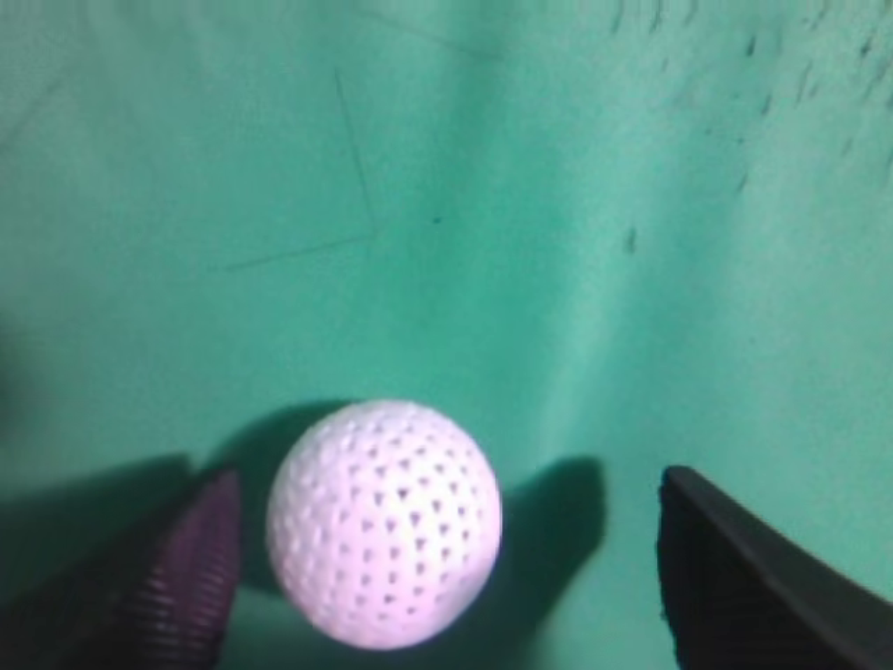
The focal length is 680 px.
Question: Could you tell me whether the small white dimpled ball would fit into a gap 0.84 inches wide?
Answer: No.

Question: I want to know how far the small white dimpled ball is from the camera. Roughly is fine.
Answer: 4 inches.

